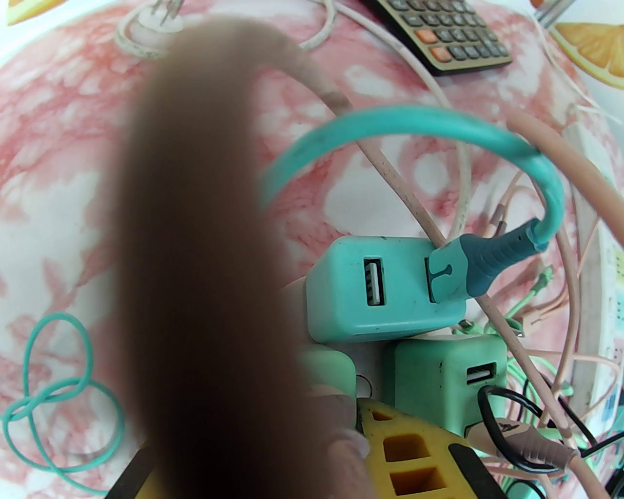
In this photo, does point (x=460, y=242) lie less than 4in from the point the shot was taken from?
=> yes
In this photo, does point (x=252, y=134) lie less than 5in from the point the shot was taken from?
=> no
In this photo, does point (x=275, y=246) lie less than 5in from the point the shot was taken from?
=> no
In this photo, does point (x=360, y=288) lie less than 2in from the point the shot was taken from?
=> no
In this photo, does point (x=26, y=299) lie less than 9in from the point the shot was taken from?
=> yes
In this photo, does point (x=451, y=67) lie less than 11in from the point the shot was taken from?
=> yes
